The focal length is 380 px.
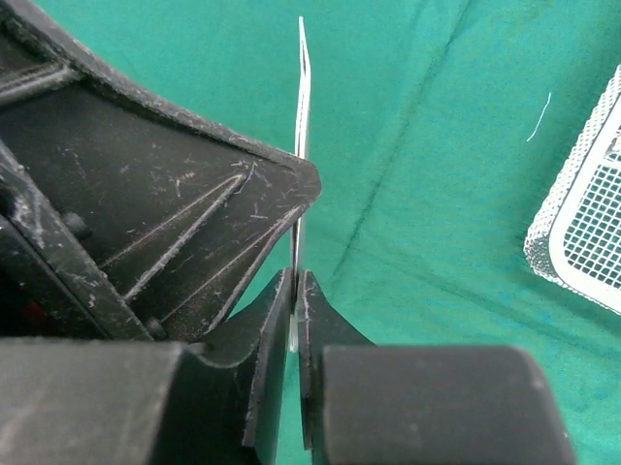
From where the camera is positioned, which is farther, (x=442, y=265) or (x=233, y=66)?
(x=233, y=66)

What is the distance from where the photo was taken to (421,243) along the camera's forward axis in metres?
0.28

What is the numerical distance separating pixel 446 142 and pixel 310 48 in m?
0.13

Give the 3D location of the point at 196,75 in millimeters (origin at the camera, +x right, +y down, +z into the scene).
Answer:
(-100, -143, 330)

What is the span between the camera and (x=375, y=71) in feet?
0.96

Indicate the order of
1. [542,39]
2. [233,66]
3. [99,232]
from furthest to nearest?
1. [233,66]
2. [542,39]
3. [99,232]

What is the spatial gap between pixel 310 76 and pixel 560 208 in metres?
0.20

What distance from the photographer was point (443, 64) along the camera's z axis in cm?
28.0

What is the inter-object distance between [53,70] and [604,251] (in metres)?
0.30

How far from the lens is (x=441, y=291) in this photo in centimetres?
27.3

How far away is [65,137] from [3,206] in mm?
20

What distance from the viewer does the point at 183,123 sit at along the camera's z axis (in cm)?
8.4

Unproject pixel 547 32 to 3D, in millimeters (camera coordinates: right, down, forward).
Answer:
(167, -145, 264)

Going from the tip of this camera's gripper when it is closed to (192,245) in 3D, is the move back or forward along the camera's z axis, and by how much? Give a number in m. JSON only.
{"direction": "back", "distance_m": 0.054}

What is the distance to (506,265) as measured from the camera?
0.864ft

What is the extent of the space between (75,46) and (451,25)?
290 millimetres

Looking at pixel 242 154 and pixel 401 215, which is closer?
pixel 242 154

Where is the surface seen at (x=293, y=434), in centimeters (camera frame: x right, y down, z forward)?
(-0.3, 3.4, 6.5)

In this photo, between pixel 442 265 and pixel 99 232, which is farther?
pixel 442 265

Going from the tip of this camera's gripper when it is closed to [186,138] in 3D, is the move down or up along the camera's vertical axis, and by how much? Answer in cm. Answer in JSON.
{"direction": "up", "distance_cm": 4.0}

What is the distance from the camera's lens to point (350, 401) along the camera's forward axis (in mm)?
30

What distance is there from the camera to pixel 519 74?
0.27 meters

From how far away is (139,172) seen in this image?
0.08 m

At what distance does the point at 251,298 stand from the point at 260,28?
0.742 feet

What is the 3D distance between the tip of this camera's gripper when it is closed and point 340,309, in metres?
0.15

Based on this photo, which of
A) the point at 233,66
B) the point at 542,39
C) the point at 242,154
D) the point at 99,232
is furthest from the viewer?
the point at 233,66

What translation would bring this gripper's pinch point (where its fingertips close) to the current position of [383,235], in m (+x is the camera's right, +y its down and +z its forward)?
(0.061, -0.018, 0.136)
